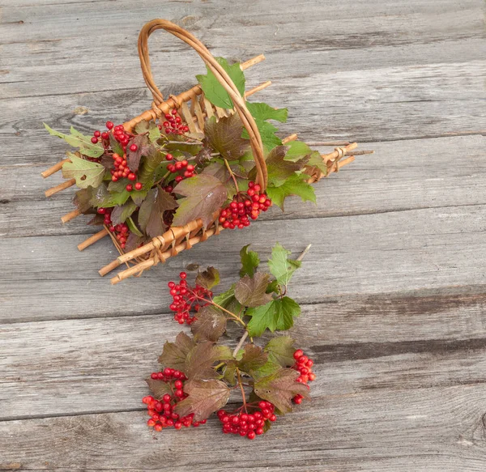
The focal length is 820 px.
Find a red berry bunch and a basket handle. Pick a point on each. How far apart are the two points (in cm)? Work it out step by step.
Red berry bunch: at (168, 403), depth ≈ 98.1 cm
Basket handle: at (218, 74), depth ≈ 90.1 cm
Gap in the image plane ≈ 38.4 cm
Depth gap = 98.1 − 90.1 = 8.0 cm
Total distance = √(gap in the image plane² + depth gap²) = √(38.4² + 8.0²) = 39.2 cm
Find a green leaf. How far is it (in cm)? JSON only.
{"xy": [78, 142], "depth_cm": 99.7}
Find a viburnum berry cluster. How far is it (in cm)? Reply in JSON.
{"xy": [225, 365], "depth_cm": 99.0}
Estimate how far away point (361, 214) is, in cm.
114.8
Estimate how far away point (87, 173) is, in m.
0.991
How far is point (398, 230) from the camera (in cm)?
113.5
